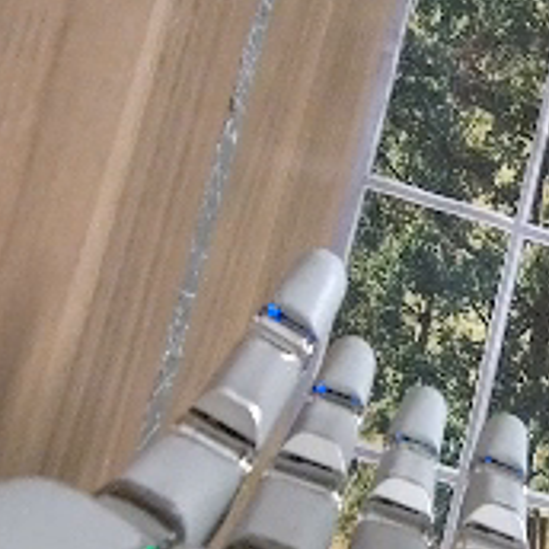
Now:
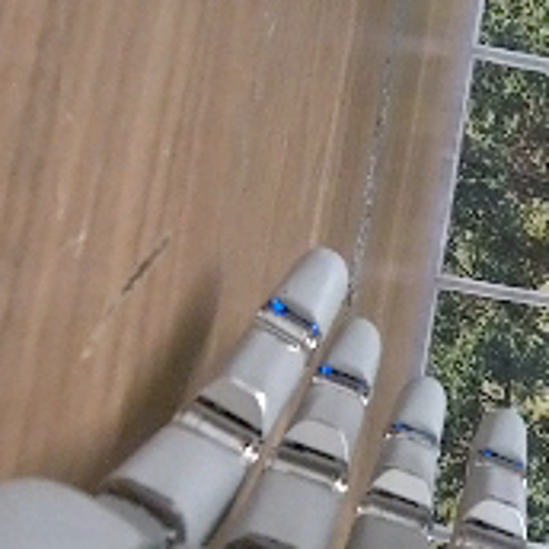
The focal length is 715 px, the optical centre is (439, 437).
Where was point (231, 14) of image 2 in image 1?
out of view
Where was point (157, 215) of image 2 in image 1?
out of view
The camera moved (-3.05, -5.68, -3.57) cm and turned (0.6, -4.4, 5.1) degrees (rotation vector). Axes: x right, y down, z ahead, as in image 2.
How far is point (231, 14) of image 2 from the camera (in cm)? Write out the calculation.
Same point in image 1: out of view, so can't triangulate
Estimated depth ≈ 17.3 cm
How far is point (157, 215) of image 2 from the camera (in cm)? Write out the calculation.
Same point in image 1: out of view, so can't triangulate
Estimated depth ≈ 15.3 cm
